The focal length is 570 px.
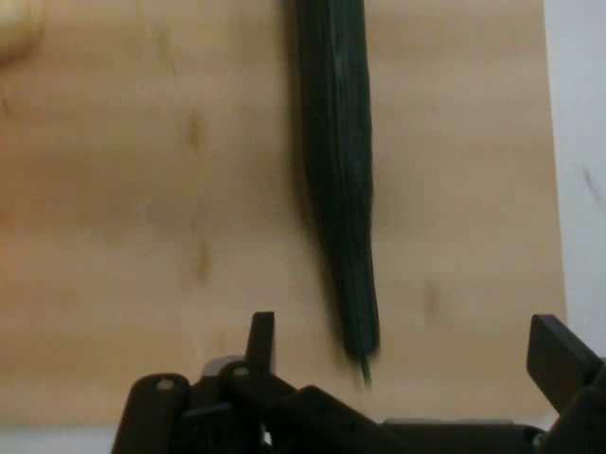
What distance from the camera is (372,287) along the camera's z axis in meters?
0.299

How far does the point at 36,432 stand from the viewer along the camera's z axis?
0.303 meters

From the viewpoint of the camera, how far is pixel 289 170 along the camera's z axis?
0.311m

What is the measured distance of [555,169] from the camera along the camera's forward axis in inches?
12.25

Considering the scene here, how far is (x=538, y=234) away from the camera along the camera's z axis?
1.011ft

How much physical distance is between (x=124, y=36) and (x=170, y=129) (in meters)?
0.058

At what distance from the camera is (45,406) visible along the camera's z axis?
0.304 metres

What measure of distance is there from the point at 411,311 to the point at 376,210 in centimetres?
5.7

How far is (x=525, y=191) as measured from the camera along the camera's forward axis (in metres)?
0.310

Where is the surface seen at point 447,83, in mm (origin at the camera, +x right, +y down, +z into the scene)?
(79, -78, 315)

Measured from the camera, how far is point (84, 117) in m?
0.315

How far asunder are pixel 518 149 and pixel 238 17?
16.9 cm

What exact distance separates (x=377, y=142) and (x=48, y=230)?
183mm

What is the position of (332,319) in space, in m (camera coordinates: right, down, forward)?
(0.016, 0.050, 0.305)

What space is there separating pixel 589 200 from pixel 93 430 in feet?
0.953

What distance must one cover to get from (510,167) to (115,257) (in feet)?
0.715

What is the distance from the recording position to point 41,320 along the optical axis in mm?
307

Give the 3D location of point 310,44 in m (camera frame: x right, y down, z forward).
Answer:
(0.003, -0.092, 0.292)
